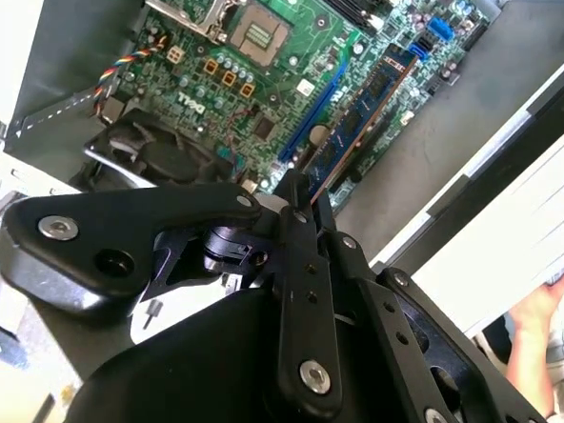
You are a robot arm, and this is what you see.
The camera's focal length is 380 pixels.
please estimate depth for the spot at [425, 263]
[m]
0.245 m
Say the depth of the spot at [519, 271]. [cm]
46.6 cm
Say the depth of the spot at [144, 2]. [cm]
31.1 cm
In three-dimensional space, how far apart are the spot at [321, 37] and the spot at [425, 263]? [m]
0.206 m
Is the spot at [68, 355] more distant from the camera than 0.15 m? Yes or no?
no
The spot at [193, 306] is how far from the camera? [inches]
19.0 in
